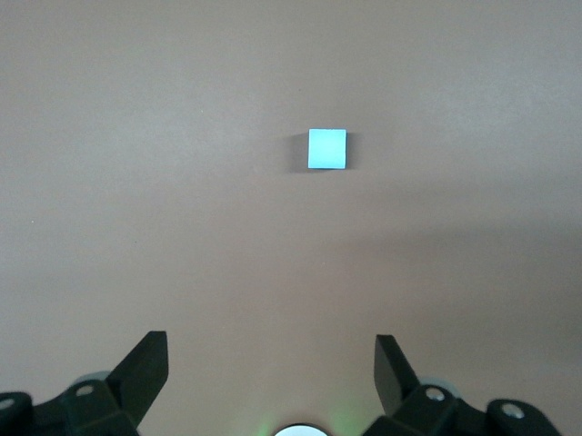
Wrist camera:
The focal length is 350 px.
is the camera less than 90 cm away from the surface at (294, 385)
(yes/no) yes
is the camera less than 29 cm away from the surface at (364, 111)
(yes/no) no
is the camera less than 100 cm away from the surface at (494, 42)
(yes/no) yes
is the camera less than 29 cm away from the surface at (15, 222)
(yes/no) no
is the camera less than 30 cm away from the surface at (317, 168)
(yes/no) no
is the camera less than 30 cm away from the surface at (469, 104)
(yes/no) no
